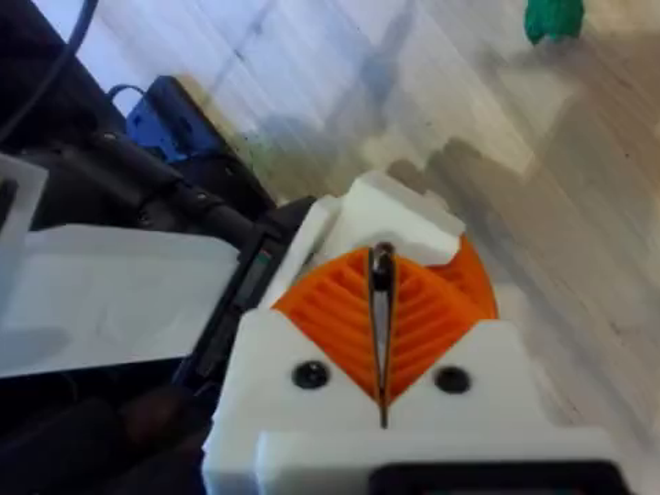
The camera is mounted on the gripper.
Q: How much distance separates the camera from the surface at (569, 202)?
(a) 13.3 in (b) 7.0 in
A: (a) 13.3 in
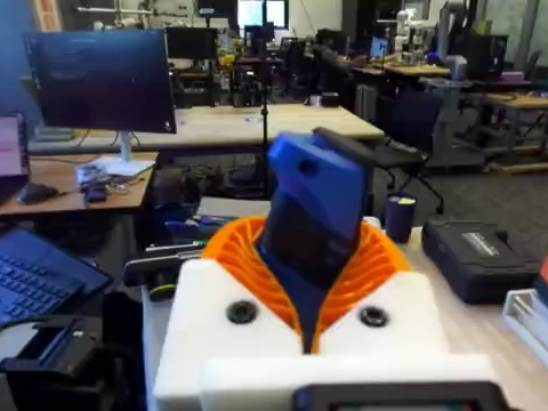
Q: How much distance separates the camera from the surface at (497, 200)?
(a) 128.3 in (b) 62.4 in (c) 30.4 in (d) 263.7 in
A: (a) 128.3 in
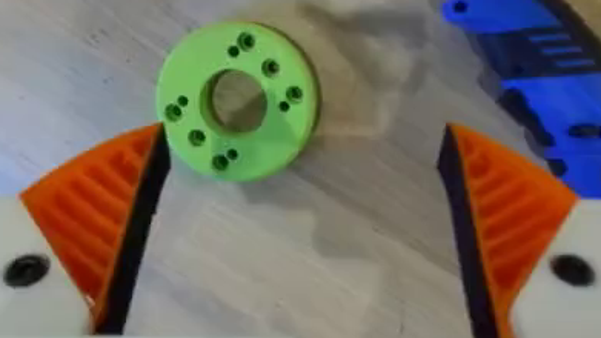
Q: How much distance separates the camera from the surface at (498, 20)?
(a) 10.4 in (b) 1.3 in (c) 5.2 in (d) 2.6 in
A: (a) 10.4 in
